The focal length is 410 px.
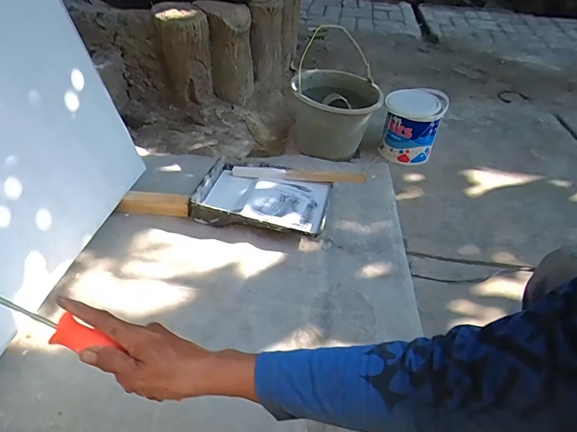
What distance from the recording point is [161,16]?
53.81 inches

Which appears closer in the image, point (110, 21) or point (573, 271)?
point (573, 271)

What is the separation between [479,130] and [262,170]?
3.150 ft

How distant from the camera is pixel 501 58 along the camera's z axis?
7.905 feet

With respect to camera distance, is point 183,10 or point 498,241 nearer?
point 498,241

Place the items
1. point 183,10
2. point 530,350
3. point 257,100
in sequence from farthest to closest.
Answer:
point 257,100, point 183,10, point 530,350

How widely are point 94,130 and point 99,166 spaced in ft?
0.293

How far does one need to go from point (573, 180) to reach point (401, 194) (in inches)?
24.51

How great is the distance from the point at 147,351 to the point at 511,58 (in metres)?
2.725

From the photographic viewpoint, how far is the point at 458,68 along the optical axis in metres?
2.265

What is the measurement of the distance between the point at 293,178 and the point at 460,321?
589 millimetres

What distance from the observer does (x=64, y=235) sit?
0.876 meters

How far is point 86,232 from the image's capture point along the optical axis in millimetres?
943

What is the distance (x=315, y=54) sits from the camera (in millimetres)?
2189

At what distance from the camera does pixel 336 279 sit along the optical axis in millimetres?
968

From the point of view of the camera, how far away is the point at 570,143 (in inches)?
62.34

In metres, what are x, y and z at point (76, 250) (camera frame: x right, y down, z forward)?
(-0.471, 0.078, 0.900)

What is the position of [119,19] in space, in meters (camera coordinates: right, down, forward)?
(-0.586, -0.684, 1.408)

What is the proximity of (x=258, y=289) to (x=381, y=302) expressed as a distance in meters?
0.280

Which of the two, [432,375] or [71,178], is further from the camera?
[71,178]

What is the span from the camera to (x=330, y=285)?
0.953 metres

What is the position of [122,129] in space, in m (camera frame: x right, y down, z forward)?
(-0.445, -0.232, 1.090)

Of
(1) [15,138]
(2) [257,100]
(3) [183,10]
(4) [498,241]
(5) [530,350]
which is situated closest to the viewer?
(5) [530,350]
